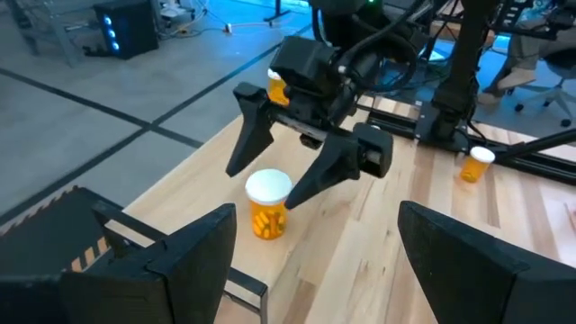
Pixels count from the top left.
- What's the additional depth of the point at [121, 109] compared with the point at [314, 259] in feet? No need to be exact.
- approx. 6 ft
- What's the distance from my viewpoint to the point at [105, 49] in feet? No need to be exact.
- approx. 10 ft
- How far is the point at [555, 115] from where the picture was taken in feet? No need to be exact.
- approx. 9 ft
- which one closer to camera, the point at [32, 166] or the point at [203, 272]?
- the point at [203, 272]
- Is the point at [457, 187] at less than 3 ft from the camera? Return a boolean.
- true
